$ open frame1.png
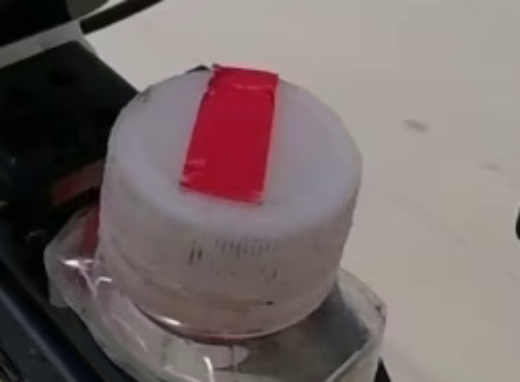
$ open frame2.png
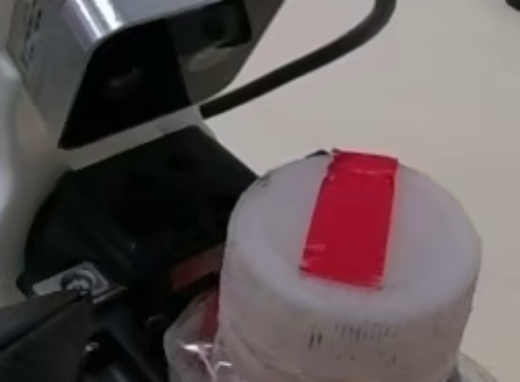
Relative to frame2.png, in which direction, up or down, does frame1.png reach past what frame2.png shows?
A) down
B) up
A) down

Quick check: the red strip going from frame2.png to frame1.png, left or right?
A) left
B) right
A) left

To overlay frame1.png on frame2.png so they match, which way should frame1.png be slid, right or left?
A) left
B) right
B) right

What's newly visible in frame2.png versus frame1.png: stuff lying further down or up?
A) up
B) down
A) up

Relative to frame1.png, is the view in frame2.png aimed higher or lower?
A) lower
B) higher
B) higher

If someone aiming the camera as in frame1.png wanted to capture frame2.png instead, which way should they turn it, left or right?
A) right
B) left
B) left

